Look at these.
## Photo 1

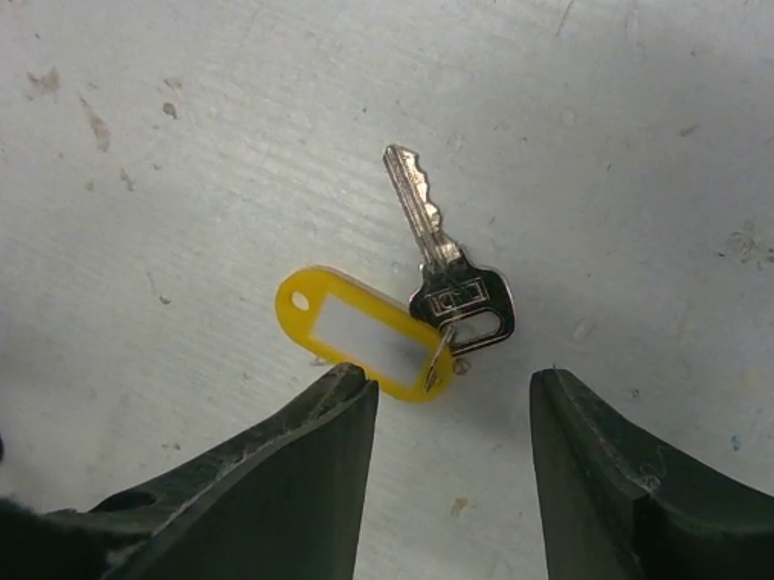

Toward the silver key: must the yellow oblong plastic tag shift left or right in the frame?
right
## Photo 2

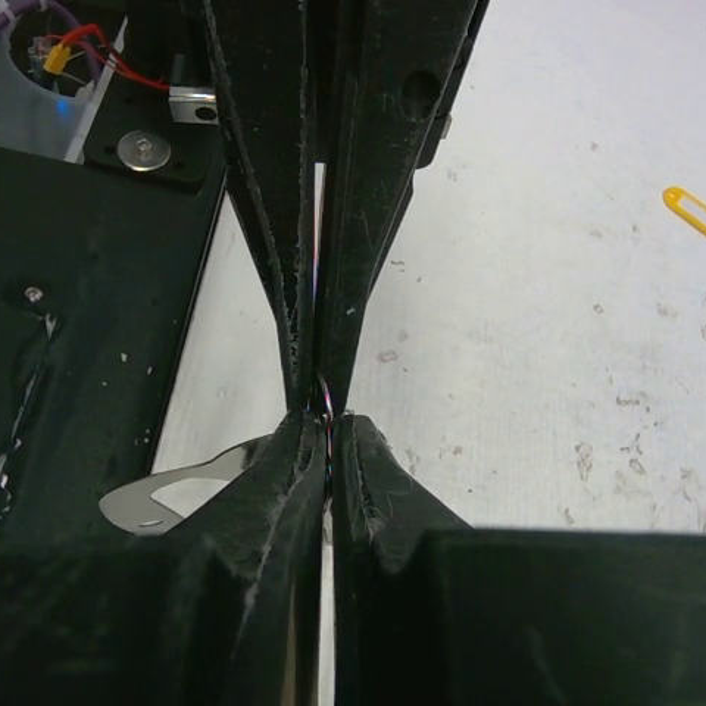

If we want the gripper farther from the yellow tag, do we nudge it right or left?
left
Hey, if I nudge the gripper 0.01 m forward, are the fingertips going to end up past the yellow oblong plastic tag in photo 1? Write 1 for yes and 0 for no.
0
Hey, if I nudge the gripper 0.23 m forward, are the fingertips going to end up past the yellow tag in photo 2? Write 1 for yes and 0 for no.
0
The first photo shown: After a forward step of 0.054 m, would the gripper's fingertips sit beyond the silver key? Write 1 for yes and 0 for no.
1
